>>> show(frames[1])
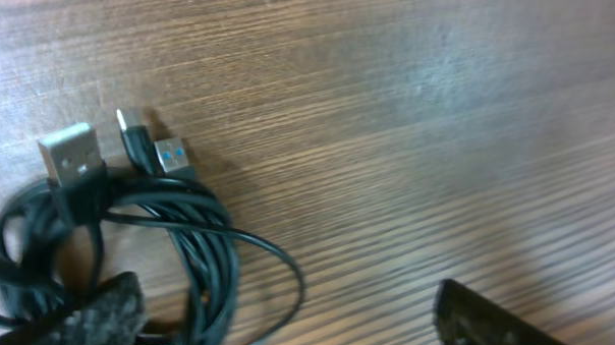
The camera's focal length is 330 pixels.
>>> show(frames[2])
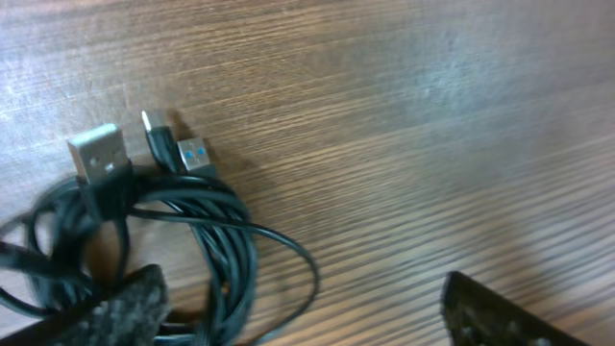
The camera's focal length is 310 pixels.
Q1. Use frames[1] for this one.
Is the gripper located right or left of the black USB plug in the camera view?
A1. Right.

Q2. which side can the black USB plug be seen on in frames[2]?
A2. Left.

